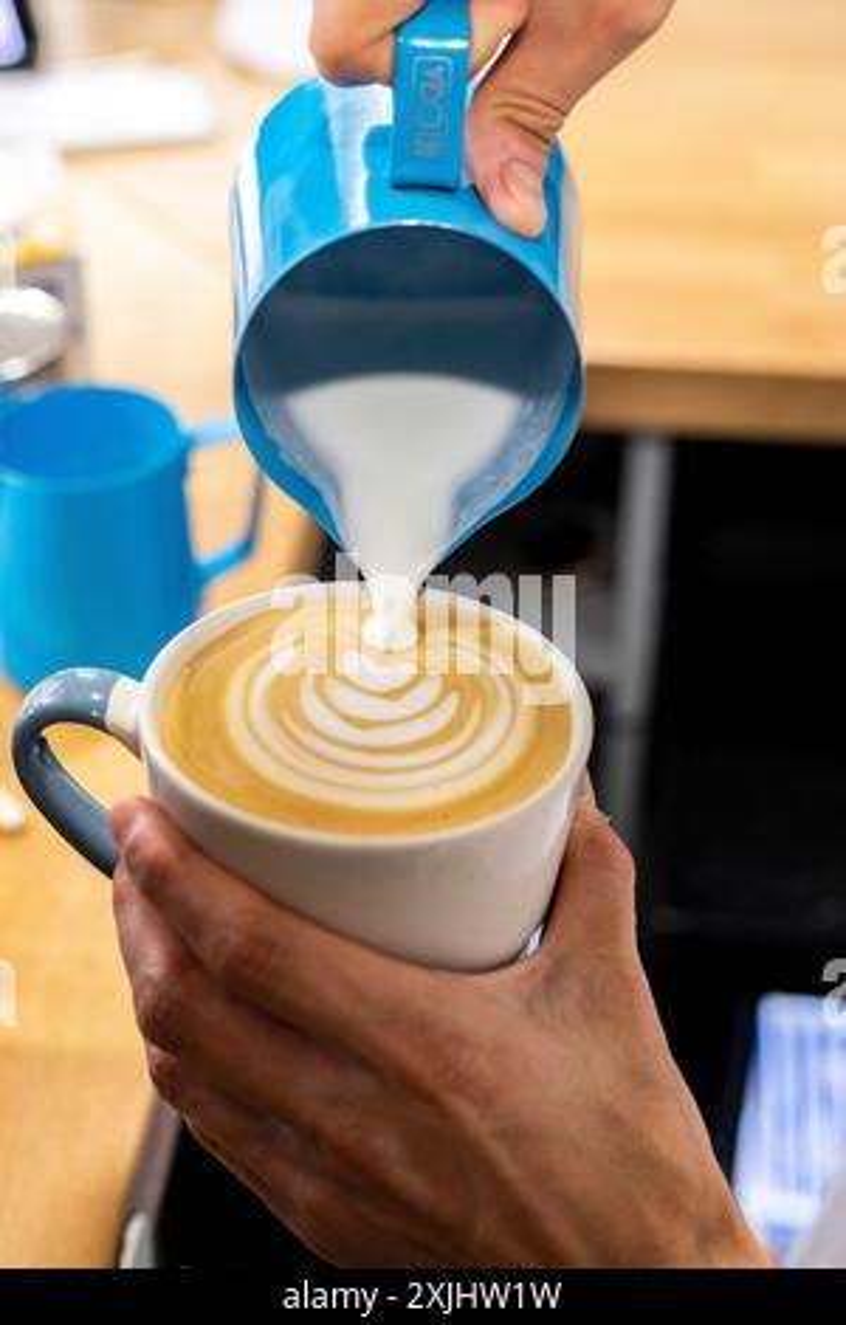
- the white ceramic mug at (x=320, y=866) long side (mm): 113
- the mug handle at (x=46, y=768) width (mm): 28
- the coffee in cup size along longest axis (mm): 89
- camera-to-mug handle at (x=46, y=768) distance (mm): 574
